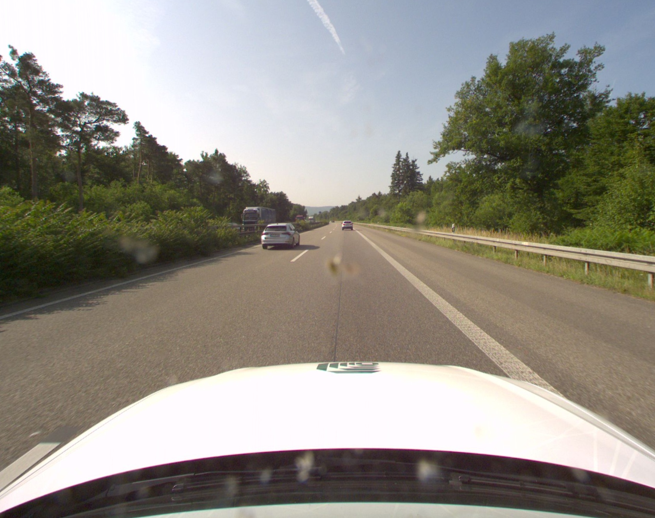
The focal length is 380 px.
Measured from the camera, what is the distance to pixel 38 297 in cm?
844

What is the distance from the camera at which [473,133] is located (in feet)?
90.9

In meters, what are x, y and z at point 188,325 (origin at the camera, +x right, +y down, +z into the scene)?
(-2.08, 0.96, 5.94)

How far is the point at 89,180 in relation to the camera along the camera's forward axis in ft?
236

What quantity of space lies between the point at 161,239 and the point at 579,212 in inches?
972

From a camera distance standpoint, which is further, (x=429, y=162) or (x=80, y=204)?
(x=80, y=204)

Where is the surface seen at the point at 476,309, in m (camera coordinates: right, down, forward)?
(2.57, 0.84, 6.52)

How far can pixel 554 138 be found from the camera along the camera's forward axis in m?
28.2

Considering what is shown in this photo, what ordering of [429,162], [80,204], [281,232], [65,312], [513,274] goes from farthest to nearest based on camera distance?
[80,204]
[429,162]
[281,232]
[513,274]
[65,312]

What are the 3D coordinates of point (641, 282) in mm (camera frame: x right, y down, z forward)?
(6391, 469, 7527)

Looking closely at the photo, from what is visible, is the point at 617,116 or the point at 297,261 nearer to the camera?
the point at 297,261

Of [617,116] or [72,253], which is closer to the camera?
[72,253]

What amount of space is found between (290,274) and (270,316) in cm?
490

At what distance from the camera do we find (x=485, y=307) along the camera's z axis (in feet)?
21.7

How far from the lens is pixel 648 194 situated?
11.5m

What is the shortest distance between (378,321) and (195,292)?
453cm

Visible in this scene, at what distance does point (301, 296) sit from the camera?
26.0ft

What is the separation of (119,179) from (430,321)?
8371 cm

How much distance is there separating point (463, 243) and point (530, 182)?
17367 millimetres

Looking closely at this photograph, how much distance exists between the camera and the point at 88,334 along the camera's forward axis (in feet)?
18.3

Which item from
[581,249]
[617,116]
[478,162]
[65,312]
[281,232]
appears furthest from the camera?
[478,162]

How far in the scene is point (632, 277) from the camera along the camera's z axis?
8.41 meters

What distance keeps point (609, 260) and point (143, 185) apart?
80556 millimetres
